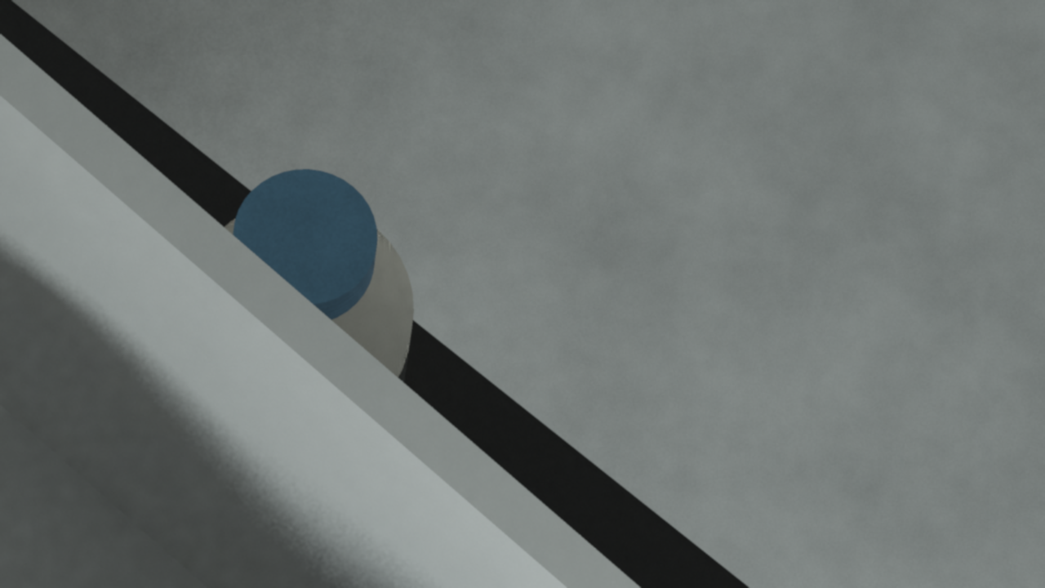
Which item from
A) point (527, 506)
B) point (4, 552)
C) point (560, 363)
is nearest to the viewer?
point (527, 506)

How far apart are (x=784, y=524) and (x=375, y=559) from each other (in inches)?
37.29

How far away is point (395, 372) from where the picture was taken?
0.895 meters

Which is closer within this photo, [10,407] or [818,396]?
[10,407]

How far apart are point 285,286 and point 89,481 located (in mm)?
221

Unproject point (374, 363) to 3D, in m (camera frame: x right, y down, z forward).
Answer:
(-0.028, 0.013, 0.763)

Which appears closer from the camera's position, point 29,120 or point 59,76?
point 29,120

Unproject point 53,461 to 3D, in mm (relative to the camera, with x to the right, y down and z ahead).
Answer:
(-112, 40, 978)

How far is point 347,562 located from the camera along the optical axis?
854 mm

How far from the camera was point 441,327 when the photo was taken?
5.871ft

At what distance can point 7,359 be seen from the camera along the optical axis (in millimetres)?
939

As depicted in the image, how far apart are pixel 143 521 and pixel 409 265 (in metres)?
0.836

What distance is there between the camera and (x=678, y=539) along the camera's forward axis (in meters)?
0.986

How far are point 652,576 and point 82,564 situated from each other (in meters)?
0.136

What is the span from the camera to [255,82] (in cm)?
182.1

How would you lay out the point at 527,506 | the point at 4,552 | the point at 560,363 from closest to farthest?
the point at 527,506
the point at 4,552
the point at 560,363

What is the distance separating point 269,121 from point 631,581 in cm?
107.9

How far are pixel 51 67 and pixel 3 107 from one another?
0.775 ft

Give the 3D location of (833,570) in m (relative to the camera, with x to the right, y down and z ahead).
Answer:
(0.134, 0.119, 1.766)

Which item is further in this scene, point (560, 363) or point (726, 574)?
point (560, 363)

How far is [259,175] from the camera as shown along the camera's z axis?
180.7cm

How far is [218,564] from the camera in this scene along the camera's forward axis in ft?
3.094

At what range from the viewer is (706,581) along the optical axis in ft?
3.224
